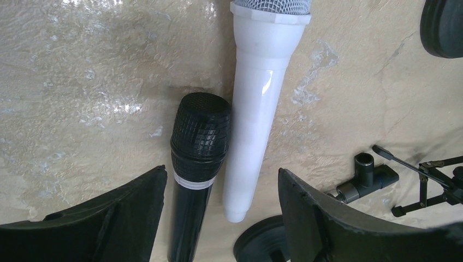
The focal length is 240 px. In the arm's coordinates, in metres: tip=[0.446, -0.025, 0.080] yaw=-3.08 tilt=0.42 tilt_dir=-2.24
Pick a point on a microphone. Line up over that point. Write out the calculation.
Microphone: at (201, 124)
Going straight down, the gripper lands at: (214, 151)
Offset right in the picture ≈ -0.008 m
Offset up in the picture ≈ 0.022 m
Picture right, in the arm's axes = (cos(yaw), sin(yaw)) = (cos(-3.08), sin(-3.08)) = (-0.998, -0.062)
Picture up, in the arm's axes = (-sin(yaw), cos(yaw)) = (0.062, -0.998)
Move = offset right × picture right + offset up × picture up = -0.008 × (-0.998, -0.062) + 0.022 × (0.062, -0.998) = (0.009, -0.021) m
Goal = tip + move = (0.446, -0.025) + (0.009, -0.021) = (0.455, -0.046) m
Length of the move = √(0.009² + (-0.021)²) = 0.023 m
Already lined up (within 0.02 m)? 0.023 ≥ 0.02, so no
